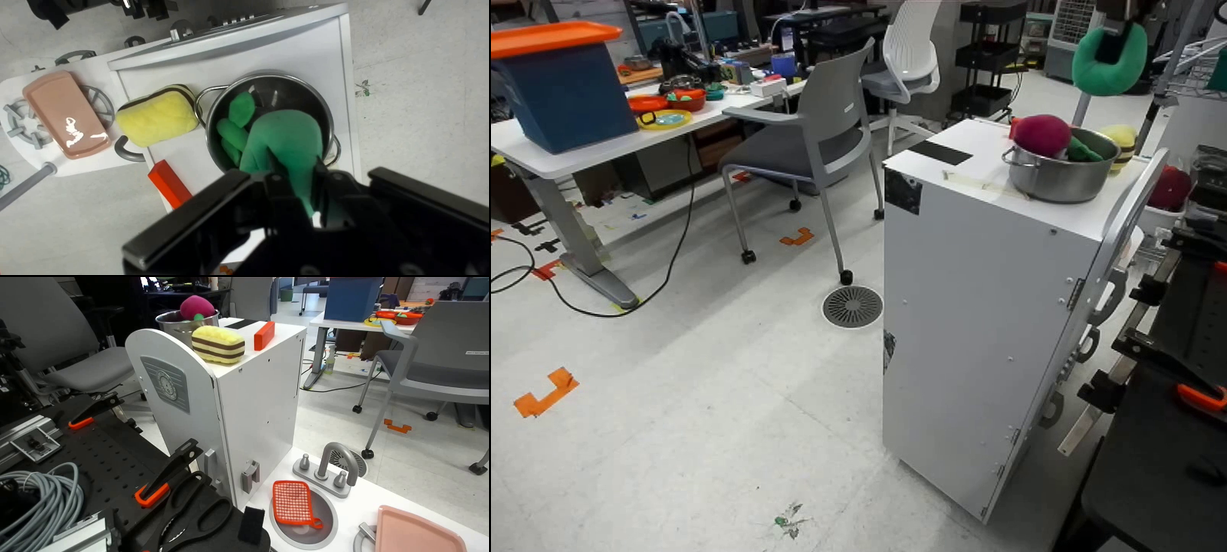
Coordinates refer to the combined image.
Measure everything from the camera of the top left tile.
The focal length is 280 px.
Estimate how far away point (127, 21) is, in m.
1.077
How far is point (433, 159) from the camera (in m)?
1.175
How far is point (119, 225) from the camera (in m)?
1.477
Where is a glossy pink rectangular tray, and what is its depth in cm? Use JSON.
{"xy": [62, 111], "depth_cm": 71.9}
